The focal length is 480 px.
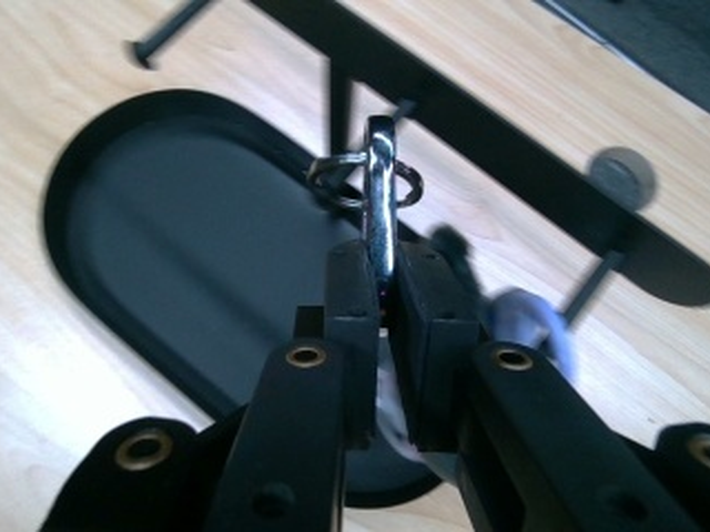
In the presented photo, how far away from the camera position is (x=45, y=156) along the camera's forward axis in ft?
1.032

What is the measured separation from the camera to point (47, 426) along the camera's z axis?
10.82 inches

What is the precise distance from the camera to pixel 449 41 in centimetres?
35.7

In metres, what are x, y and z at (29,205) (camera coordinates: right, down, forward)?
(-0.212, -0.040, 0.306)

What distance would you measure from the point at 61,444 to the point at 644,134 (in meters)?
0.432

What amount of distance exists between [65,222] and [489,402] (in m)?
0.312

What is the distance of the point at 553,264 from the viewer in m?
0.318

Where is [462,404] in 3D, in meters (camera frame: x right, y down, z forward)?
(0.017, 0.022, 0.078)

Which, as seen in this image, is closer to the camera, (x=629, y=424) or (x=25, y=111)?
(x=629, y=424)

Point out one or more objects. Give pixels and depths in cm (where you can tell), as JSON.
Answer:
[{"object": "key ring", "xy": [345, 176]}, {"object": "silver metal clip", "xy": [380, 189], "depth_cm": 9.6}, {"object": "bar", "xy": [493, 134]}]

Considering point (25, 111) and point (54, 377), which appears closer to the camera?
point (54, 377)

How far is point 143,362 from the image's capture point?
0.287 metres

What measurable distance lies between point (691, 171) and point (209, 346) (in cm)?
34.7

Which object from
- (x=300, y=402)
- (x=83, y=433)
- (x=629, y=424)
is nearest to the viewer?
(x=300, y=402)

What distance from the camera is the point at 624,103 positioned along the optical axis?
353 millimetres

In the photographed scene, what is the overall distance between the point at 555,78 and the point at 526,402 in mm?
351

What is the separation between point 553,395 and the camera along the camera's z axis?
0.215 feet

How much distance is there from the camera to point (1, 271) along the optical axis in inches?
11.59
